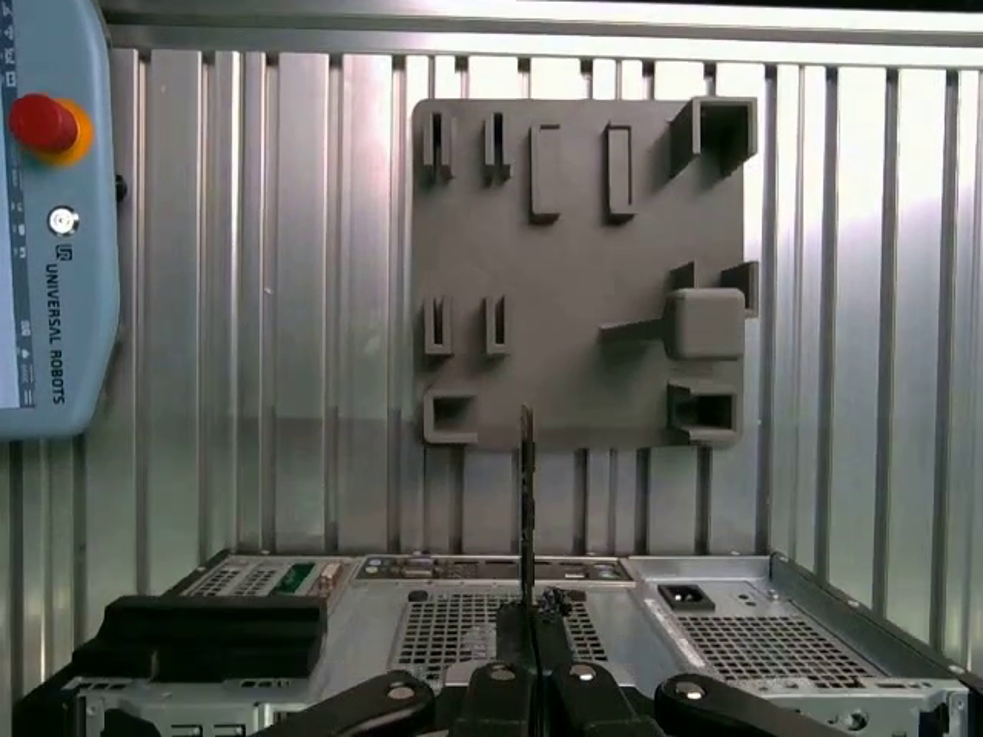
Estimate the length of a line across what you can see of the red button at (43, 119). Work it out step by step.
Physical size ≈ 2.8 cm
Edges: (43, 95), (43, 151)
Apparent size = 151 - 95 = 56 px
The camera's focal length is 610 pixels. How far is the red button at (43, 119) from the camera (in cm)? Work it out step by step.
Distance = focal length * physical size / apparent size = 610 * 2.8 / 56 = 30.5 cm
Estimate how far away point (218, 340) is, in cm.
37.8
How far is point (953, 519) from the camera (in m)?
0.395
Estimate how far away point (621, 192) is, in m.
0.369
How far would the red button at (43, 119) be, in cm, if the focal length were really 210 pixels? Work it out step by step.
Distance = focal length * physical size / apparent size = 210 * 2.8 / 56 = 10.5 cm
